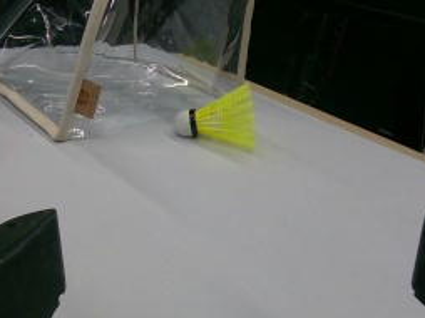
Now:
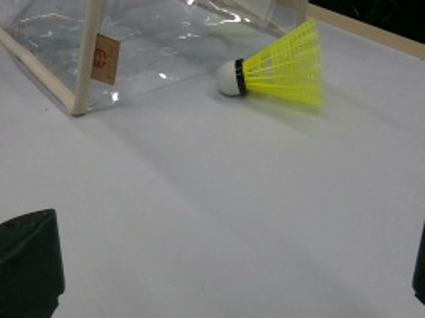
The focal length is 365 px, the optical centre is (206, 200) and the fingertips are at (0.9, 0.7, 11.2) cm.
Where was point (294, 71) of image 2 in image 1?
[234, 119]
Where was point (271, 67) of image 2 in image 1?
[217, 115]
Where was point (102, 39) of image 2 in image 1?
[87, 83]
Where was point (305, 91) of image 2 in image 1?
[242, 134]
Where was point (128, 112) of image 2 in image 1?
[102, 143]
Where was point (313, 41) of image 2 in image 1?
[248, 98]
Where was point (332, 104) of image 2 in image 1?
[262, 148]
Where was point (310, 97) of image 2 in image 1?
[246, 140]
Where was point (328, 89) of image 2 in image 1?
[259, 137]
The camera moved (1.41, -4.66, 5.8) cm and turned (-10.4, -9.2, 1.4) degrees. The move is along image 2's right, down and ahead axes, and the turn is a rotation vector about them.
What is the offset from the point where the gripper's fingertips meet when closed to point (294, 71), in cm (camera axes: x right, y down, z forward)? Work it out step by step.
Match in image 1: (234, 119)
Lens distortion: small
Without the rotation = (234, 119) rotated by (10.4, 9.2, -1.4) degrees = (295, 41)
Parallax in y = 41 - 71 = -30 px
Pixels from centre = 41 - 200 = -159 px
Depth = (focal length * move down - pixels from centre * move ahead) / parallax = (365 * (-4.66) - (-159) * 5.8) / (-30) = (-1700.9 - (-922.2)) / (-30) = -778.7 / (-30) = 26.0 cm
Right of the camera = (x - centre x) * depth / focal length = (294 - 206) * 26.0 / 365 = 6.3 cm
Down from the camera = (y - centre y) * depth / focal length = (71 - 200) * 26.0 / 365 = -9.2 cm
From the fingertips = (right, down, depth) - fingertips = (6.3, -9.2, 26.0) - (0.9, 0.7, 11.2) = (5.4, -9.9, 14.8) cm
If I closed now, would that point be between the fingertips? no
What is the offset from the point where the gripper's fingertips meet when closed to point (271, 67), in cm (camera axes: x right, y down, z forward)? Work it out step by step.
Match in image 1: (217, 115)
Lens distortion: small
Without the rotation = (217, 115) rotated by (10.4, 9.2, -1.4) degrees = (276, 38)
Parallax in y = 38 - 67 = -29 px
Pixels from centre = 38 - 200 = -162 px
Depth = (focal length * move down - pixels from centre * move ahead) / parallax = (365 * (-4.66) - (-162) * 5.8) / (-29) = (-1700.9 - (-939.6)) / (-29) = -761.3 / (-29) = 26.3 cm
Right of the camera = (x - centre x) * depth / focal length = (271 - 206) * 26.3 / 365 = 4.7 cm
Down from the camera = (y - centre y) * depth / focal length = (67 - 200) * 26.3 / 365 = -9.6 cm
From the fingertips = (right, down, depth) - fingertips = (4.7, -9.6, 26.3) - (0.9, 0.7, 11.2) = (3.8, -10.3, 15.1) cm
If I closed now, would that point be between the fingertips? no
